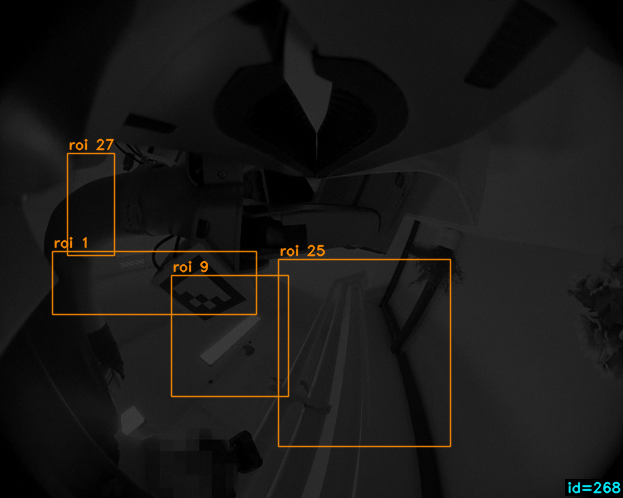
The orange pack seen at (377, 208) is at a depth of 129 mm.
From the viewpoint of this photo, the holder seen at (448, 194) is 133 mm away.
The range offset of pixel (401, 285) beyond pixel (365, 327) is 296 mm.
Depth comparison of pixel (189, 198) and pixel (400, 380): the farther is pixel (400, 380).
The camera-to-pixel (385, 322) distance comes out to 1669 mm.
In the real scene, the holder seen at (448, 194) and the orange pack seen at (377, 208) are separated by 93 mm, point to point.
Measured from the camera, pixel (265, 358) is 2381 mm away.
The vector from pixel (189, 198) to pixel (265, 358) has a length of 3095 mm.
